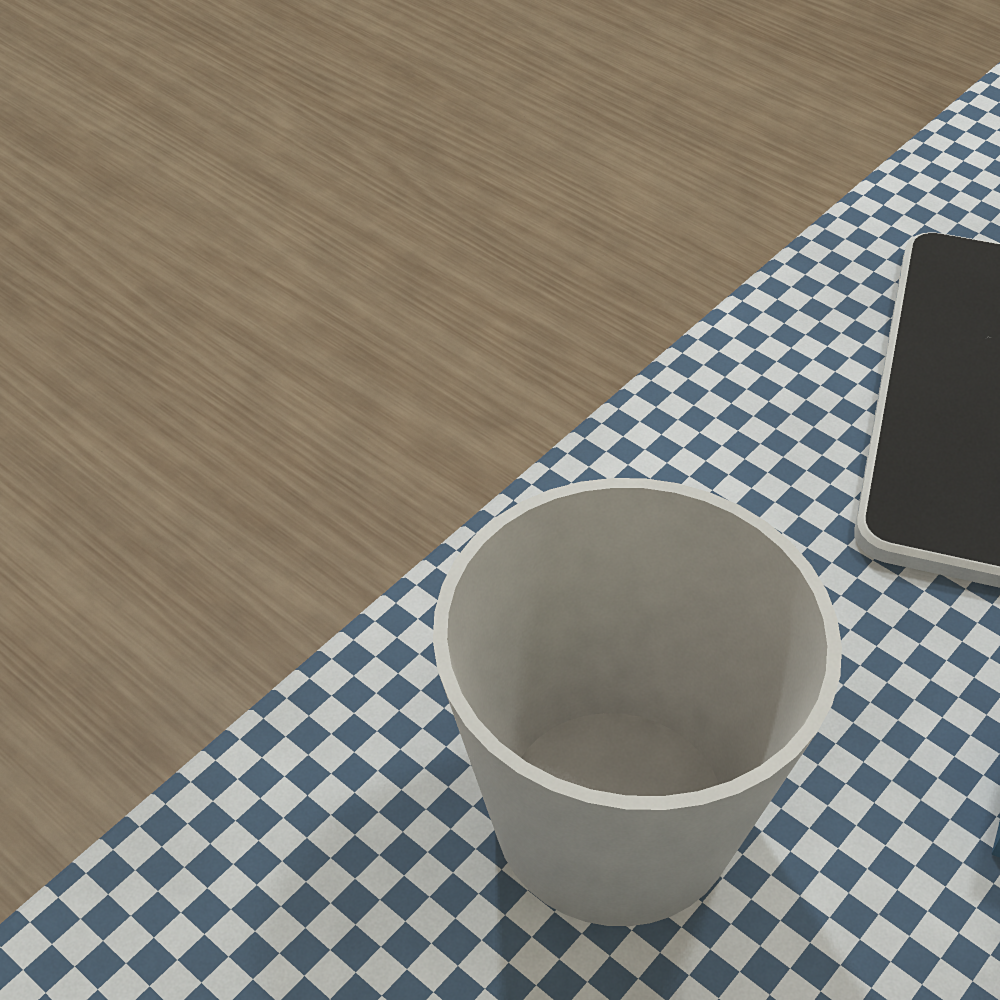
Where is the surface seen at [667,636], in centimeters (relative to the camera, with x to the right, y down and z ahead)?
(4.1, 3.4, 36.8)

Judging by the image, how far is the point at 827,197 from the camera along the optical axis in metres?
1.912

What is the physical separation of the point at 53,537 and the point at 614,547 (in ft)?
4.212

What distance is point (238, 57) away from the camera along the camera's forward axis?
211.9cm

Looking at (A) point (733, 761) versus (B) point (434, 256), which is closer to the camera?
(A) point (733, 761)

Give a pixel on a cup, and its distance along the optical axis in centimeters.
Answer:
(632,686), 38.2 centimeters

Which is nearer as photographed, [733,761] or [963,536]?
[733,761]

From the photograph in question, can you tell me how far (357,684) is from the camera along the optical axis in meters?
0.400

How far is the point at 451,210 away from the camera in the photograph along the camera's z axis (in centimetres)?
189.4

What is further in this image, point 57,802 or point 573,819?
point 57,802

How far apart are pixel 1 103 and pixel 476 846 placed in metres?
1.912

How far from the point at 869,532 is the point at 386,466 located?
47.43 inches

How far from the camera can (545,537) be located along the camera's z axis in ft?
1.132

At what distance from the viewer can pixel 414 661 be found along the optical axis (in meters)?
0.405

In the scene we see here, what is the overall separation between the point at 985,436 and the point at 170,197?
1.609 metres

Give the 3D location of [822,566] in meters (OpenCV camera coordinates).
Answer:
(0.092, 0.019, 0.426)

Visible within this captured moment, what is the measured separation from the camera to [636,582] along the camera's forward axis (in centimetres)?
36.0

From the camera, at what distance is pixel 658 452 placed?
0.455 metres
